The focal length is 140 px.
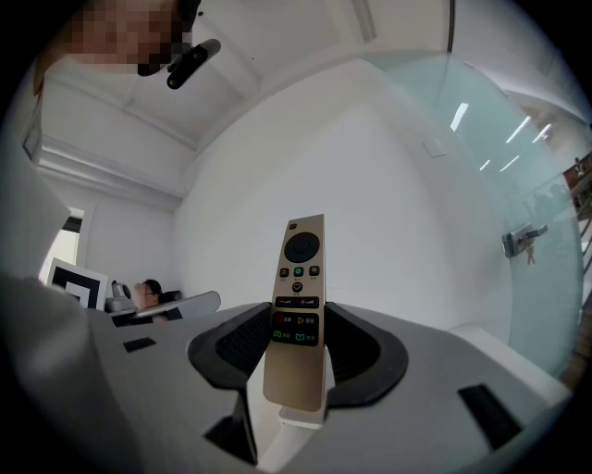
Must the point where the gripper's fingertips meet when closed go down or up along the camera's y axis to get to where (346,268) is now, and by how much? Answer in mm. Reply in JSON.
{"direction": "down", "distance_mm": 66}

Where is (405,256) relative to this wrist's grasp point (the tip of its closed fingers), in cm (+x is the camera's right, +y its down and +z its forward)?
(38.0, 2.0, 30.1)

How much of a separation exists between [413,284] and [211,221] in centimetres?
117.9

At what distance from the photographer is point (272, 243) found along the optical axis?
65.1cm

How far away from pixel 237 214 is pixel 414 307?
3.128ft

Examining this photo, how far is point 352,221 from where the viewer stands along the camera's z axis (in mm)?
507

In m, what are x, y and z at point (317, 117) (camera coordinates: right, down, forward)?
(0.117, -0.679, 0.653)

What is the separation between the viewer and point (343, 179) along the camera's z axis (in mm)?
545

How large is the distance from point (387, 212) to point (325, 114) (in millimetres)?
650

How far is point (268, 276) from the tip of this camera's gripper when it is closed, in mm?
558

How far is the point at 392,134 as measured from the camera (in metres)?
0.47

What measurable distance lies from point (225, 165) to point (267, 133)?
422mm

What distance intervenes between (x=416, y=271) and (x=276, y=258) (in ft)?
1.84

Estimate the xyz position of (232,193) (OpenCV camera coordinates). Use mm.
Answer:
(-424, -275, 850)

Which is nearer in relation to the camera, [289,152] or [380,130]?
[380,130]

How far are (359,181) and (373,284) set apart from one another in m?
0.40

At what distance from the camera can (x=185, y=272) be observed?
1.02m

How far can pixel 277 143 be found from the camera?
74.9 cm

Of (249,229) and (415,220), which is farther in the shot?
(249,229)

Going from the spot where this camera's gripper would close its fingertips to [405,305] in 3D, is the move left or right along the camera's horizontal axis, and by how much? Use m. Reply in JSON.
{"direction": "right", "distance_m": 0.380}

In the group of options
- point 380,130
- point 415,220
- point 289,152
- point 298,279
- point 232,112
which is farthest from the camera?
point 232,112

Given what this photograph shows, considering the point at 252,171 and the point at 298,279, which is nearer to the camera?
the point at 298,279

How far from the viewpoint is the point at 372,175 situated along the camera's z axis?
0.49 meters

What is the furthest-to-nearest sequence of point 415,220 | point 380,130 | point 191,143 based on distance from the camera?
point 191,143 > point 380,130 > point 415,220

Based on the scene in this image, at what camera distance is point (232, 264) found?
0.75 m

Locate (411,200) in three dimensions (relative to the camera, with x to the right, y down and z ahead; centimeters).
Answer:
(41.6, -12.9, 41.9)

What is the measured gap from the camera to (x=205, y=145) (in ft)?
5.13
